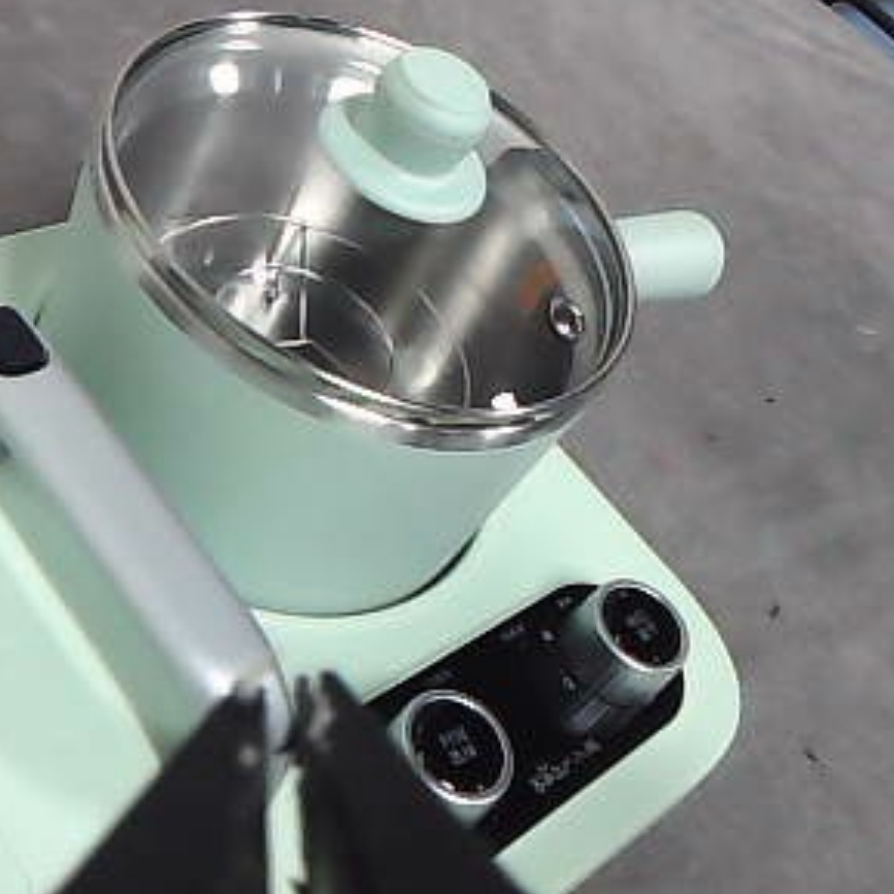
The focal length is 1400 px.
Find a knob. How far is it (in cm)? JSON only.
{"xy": [453, 737], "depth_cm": 36.3}
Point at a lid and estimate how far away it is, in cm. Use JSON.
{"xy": [335, 205], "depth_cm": 39.2}
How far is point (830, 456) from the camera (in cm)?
63.5
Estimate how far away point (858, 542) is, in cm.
60.2
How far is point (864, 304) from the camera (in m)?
0.731
